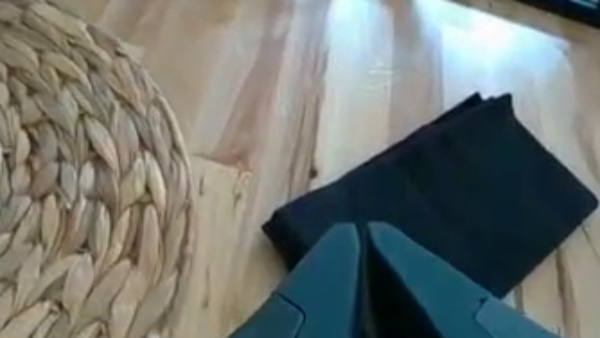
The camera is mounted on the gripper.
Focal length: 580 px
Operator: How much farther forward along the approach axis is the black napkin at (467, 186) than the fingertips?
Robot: 26.4 cm
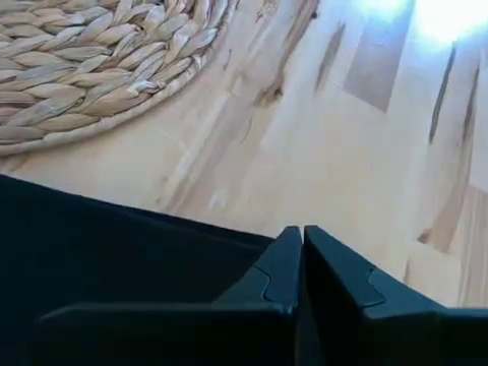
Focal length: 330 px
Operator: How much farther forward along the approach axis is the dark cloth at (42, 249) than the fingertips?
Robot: 4.7 cm
